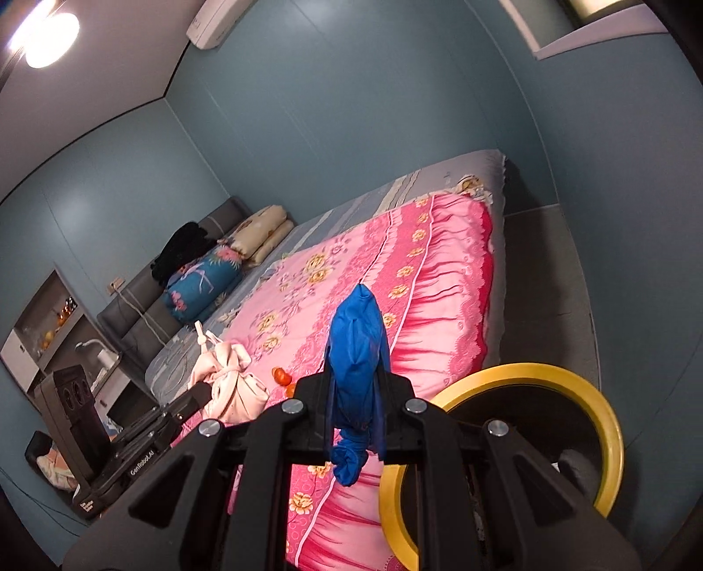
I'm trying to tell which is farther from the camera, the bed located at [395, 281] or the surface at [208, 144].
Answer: Farther: the surface at [208, 144]
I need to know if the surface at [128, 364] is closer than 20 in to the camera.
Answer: nope
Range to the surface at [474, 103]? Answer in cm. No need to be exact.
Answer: About 113 cm from the camera.
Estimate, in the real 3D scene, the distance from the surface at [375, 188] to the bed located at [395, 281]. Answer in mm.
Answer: 1318 mm or so.
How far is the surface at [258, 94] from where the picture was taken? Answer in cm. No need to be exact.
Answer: 162 cm or so.
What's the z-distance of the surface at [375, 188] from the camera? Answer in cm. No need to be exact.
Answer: That's 183 cm.
